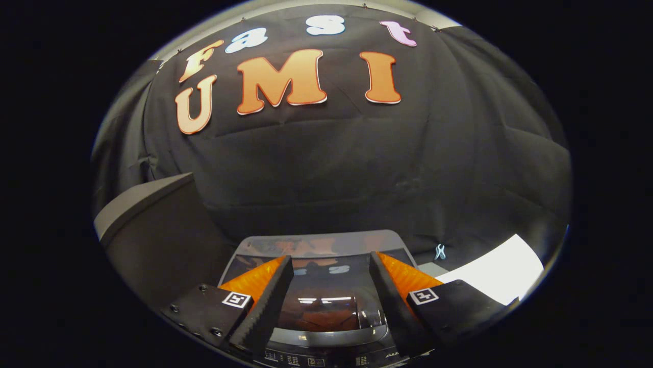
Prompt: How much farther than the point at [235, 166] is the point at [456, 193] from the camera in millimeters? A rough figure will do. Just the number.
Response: 122

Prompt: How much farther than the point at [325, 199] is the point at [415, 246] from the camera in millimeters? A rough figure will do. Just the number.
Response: 203

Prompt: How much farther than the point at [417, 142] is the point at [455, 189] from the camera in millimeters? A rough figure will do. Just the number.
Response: 109

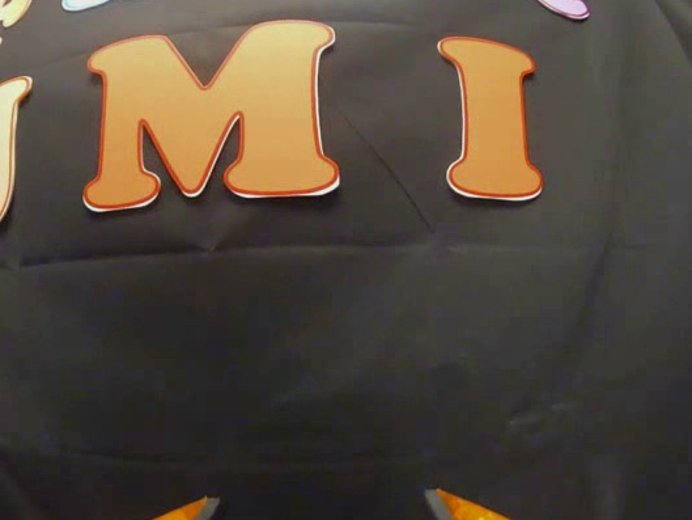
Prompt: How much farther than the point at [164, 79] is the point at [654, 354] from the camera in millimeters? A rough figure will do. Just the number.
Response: 109

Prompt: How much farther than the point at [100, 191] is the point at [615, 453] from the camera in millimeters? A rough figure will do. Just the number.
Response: 122

